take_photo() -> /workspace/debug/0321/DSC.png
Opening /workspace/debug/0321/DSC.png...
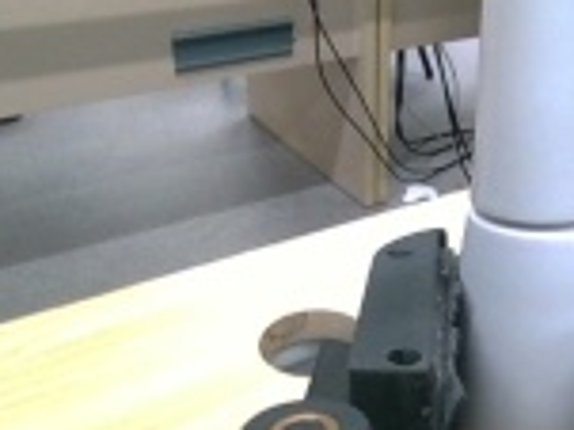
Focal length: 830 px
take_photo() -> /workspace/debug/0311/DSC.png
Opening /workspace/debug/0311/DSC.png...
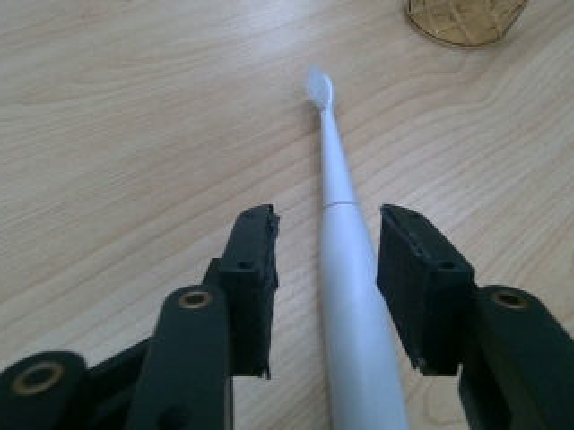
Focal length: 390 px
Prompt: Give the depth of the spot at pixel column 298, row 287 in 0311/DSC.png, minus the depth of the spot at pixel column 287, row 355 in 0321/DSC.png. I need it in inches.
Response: -7.7 inches.

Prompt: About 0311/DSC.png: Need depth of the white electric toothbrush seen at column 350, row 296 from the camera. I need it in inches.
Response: 5.8 inches.

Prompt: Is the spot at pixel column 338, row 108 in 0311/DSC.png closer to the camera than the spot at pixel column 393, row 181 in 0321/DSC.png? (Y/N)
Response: Y.

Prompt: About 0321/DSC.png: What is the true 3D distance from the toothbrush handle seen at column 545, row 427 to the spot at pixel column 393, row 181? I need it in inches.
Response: 61.3 inches.

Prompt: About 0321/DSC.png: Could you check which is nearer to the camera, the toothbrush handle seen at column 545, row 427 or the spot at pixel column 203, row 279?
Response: The toothbrush handle seen at column 545, row 427.

